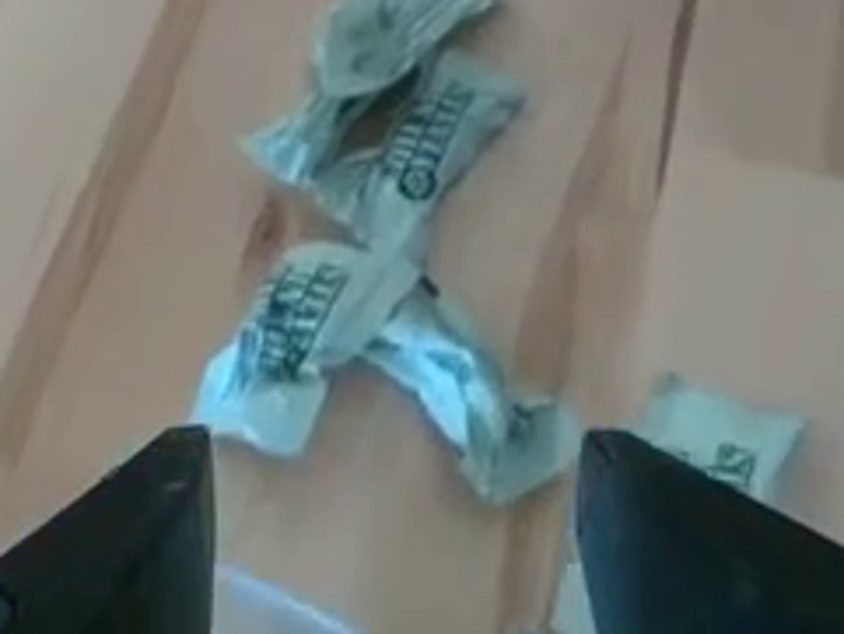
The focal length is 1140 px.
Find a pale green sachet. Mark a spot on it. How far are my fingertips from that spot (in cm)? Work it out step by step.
Where the fingertips would meet: at (402, 478), depth ≈ 11.0 cm
Pale green sachet: at (330, 292), depth ≈ 23.5 cm
Forward = object depth − fingertip depth = 23.5 − 11.0 = 12.5 cm
Right of the fingertips ≈ -0.3 cm
Down from the fingertips ≈ -1.6 cm
Distance = √(forward² + right² + down²) = √(12.5² + (-0.3)² + (-1.6)²) = 12.6 cm
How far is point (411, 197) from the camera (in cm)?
25.1
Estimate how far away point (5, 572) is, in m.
0.07
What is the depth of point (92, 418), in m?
0.25
